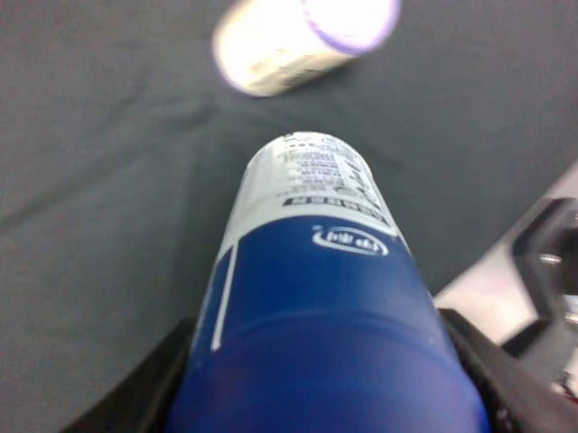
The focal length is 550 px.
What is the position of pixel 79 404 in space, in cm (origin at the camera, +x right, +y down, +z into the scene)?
(-12.1, 11.1, 32.2)

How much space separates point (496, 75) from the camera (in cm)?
49.2

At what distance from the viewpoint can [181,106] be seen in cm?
32.9

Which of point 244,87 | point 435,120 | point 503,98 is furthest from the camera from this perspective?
point 503,98

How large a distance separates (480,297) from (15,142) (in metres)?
0.39

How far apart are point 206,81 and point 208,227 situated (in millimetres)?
88

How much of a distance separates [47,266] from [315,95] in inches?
7.86

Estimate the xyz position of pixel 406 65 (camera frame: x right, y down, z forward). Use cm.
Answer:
(9.2, -11.5, 42.8)

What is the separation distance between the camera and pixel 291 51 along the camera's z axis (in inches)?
10.47

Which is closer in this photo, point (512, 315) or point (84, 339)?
point (84, 339)

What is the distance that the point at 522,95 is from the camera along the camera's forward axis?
51.3 cm

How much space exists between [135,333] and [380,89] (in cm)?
24.4

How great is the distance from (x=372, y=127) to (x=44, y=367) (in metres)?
0.27

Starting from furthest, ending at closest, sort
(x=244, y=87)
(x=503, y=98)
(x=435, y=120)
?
(x=503, y=98), (x=435, y=120), (x=244, y=87)

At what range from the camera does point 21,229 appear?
30.8 centimetres

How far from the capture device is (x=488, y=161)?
0.48 m

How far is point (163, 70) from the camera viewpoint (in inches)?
13.02

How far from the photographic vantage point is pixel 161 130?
1.095ft

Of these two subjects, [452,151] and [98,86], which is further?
[452,151]

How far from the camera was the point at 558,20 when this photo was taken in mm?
553

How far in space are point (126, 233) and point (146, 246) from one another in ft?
0.05

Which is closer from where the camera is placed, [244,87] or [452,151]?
[244,87]

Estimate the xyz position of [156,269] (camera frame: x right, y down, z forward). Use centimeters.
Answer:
(-8.1, 3.4, 34.0)
